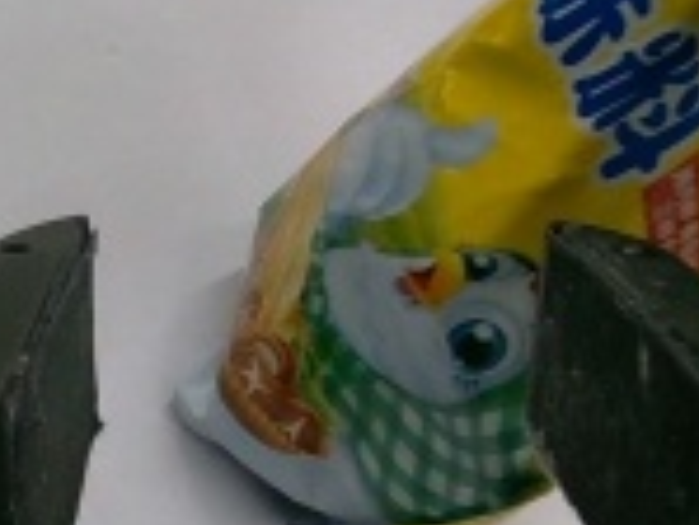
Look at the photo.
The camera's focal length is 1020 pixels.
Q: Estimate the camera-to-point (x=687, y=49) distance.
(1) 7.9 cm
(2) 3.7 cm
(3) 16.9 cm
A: 3
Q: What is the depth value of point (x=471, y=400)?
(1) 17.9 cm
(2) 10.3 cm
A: 1
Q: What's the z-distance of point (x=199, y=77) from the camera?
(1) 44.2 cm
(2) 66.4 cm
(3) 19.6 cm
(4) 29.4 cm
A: 4
